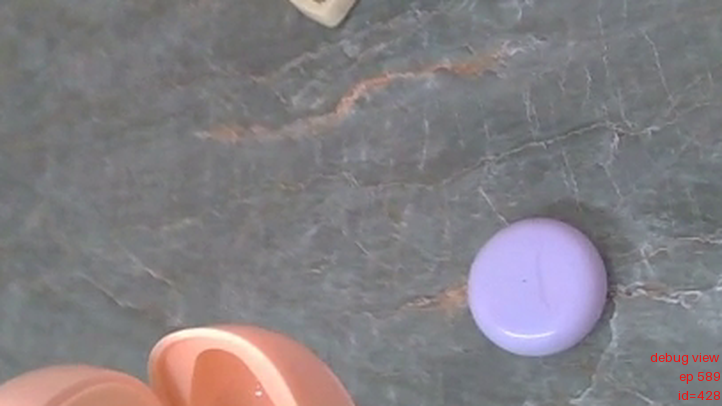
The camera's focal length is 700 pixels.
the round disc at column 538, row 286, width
About 4.9 centimetres

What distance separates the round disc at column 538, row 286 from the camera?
About 23.8 centimetres

